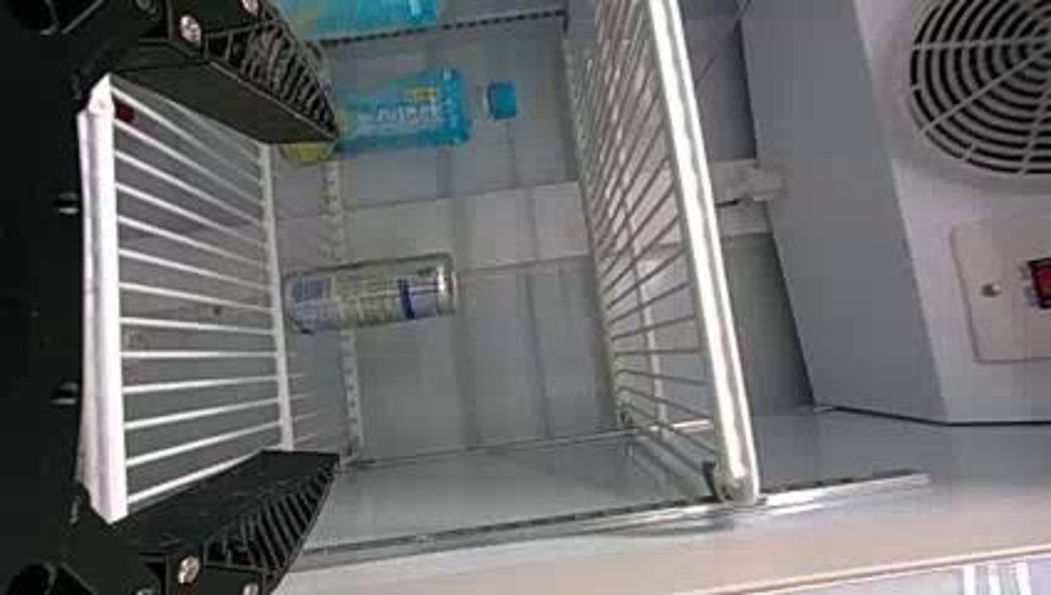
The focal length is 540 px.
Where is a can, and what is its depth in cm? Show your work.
Position in the image: (380, 291)
Endpoints: (285, 306), (454, 282)
Size in pixels = sqrt((454 - 285)**2 + (306 - 282)**2) = 171 px
Actual size ~ 13.3 cm
Depth = focal length * actual size / size in pixels = 540 * 13.3 / 171 = 42.0 cm
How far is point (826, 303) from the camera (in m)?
0.50
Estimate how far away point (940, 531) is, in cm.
20.2
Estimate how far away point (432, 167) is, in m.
0.61
